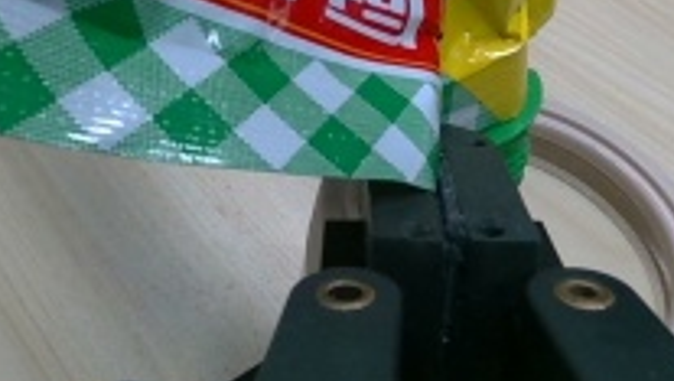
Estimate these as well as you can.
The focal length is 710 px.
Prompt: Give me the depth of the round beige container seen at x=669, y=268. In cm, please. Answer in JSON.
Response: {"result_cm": 13.7}

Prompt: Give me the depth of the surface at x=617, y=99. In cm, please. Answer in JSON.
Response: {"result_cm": 32.4}

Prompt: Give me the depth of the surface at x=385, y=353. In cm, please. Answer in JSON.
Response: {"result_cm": 6.4}

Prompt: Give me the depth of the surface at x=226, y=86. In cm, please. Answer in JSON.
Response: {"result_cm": 8.3}

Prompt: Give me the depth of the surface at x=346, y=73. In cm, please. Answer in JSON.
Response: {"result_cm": 9.1}

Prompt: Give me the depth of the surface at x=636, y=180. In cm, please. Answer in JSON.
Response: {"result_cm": 14.7}

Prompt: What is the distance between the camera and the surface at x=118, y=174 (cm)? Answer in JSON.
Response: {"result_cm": 24.7}

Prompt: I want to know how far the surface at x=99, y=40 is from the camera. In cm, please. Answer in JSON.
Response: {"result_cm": 7.5}

